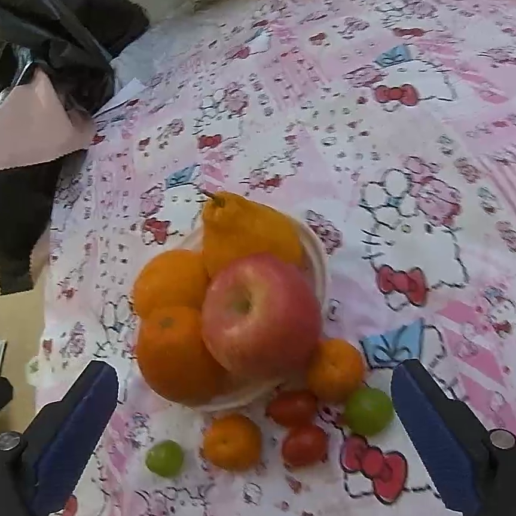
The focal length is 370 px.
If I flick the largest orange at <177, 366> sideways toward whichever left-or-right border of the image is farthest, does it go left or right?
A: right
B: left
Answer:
A: right
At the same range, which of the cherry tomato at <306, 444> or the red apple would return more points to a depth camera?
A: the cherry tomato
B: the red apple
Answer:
B: the red apple
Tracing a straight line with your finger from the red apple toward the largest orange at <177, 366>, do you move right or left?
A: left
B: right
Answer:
A: left
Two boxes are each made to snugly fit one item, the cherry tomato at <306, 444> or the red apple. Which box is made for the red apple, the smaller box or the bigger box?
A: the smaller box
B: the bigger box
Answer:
B: the bigger box
